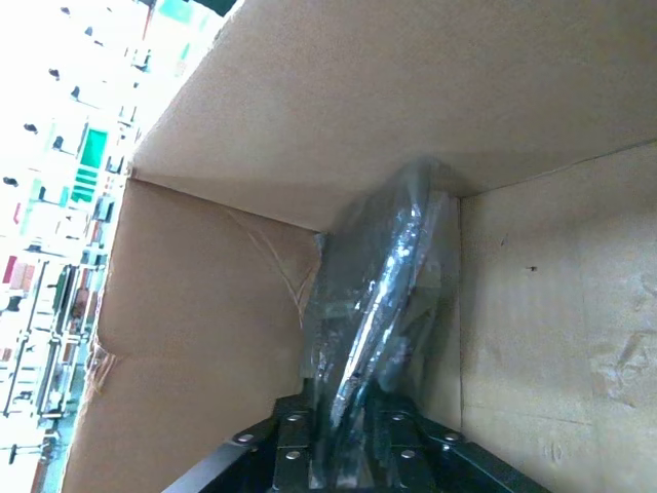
Check the photo: how much farther is point column 165, row 16 than point column 605, row 67? Use a full sentence.
Taking point column 605, row 67 as the reference, point column 165, row 16 is farther away by 5267 mm.
Check the photo: how much farther is point column 158, row 254 than point column 545, row 416? Use a full sentence.
Taking point column 545, row 416 as the reference, point column 158, row 254 is farther away by 62 mm.
Check the photo: how much farther is point column 89, row 291 than point column 467, row 366? Use a full sentence.
Taking point column 467, row 366 as the reference, point column 89, row 291 is farther away by 5548 mm.
Please give distance of point column 605, row 67 from point column 89, row 291. Use a full sentence.
The distance separating point column 605, row 67 and point column 89, row 291 is roughly 6673 mm.
What's the distance to point column 110, row 21 from the camera position? Use a full sentence.
Relative to the camera, point column 110, row 21 sits at a depth of 5535 mm.
Estimate the true distance between point column 158, row 254 and point column 110, row 21. Use a full sentence.
The segment joining point column 158, row 254 and point column 110, row 21 has a length of 6790 mm.
How far off is point column 545, row 416 from point column 467, row 366? Use a full sentence.
Point column 467, row 366 and point column 545, row 416 sit about 45 mm from each other.
